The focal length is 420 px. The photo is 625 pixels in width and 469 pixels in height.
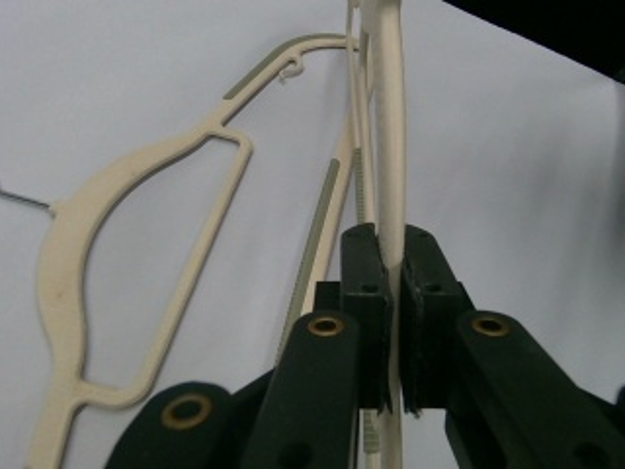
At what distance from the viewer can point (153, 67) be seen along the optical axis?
0.272 metres

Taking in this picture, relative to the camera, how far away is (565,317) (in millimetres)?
208

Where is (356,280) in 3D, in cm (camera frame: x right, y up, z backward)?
(0.9, -0.9, -8.3)

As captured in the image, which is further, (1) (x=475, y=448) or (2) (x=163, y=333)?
(2) (x=163, y=333)

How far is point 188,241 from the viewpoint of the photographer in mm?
205

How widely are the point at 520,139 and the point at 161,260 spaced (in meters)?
0.243

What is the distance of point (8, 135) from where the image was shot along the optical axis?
22.7 centimetres

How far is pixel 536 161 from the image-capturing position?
0.895 feet

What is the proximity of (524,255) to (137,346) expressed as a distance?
0.198 meters

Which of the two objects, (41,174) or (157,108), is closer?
(41,174)

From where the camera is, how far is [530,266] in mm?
223

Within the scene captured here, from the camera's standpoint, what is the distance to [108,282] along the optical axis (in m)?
0.188

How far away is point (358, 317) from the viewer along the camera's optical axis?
79 mm

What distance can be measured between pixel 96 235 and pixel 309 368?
17.2 centimetres

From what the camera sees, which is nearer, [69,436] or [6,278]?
[69,436]

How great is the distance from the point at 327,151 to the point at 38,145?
0.153 m

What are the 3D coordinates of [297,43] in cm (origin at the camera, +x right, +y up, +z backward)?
(-1.0, 13.7, -30.4)
